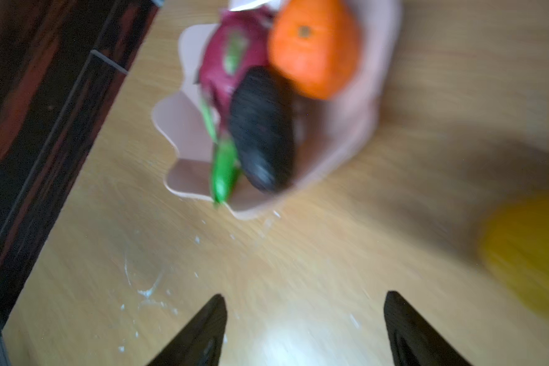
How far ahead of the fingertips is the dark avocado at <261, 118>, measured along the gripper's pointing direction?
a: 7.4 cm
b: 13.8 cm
a

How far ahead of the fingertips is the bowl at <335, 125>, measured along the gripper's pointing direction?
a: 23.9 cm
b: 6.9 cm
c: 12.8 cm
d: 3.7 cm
c

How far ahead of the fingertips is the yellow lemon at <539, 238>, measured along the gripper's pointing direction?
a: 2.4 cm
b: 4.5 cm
a

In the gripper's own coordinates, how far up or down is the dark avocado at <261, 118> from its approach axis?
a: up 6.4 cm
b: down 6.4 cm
a

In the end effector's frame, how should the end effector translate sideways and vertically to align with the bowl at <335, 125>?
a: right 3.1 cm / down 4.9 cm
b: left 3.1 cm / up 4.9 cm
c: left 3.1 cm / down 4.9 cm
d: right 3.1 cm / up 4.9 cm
d

